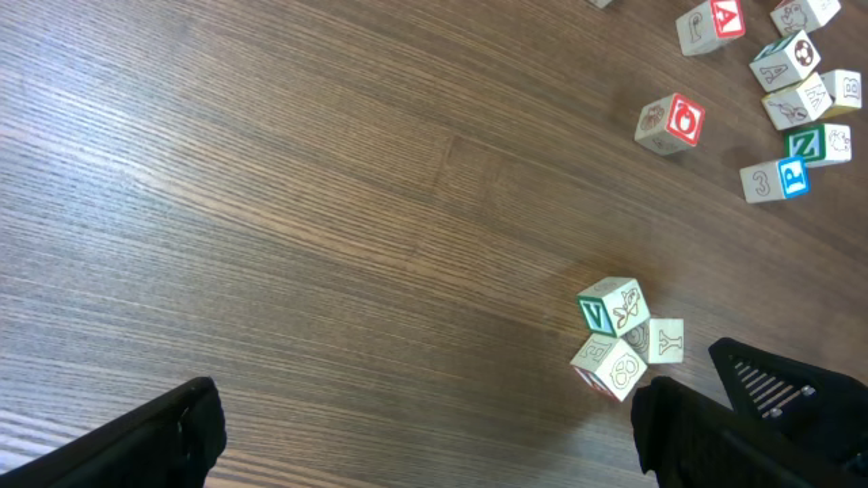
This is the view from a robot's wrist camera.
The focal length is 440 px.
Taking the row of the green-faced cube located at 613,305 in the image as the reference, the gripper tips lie below it.
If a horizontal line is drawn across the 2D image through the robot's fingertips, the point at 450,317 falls above it.
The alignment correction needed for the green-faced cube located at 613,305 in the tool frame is 0.116 m to the right and 0.088 m down.
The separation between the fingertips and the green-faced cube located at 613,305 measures 0.221 m.
